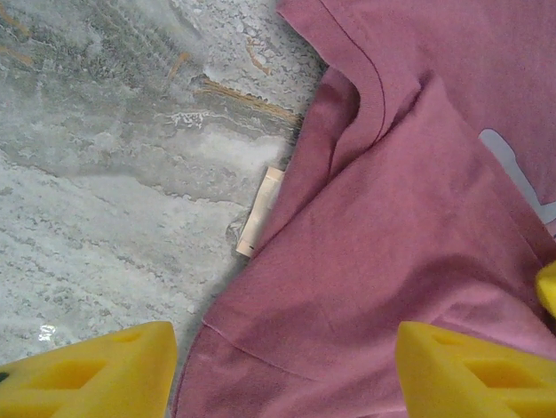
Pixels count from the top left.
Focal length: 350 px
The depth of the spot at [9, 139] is 4.6 in.
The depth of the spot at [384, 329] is 6.5 in.
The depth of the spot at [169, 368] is 3.6 in.
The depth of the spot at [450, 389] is 2.5 in.
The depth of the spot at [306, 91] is 6.1 in.
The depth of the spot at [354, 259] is 6.5 in.
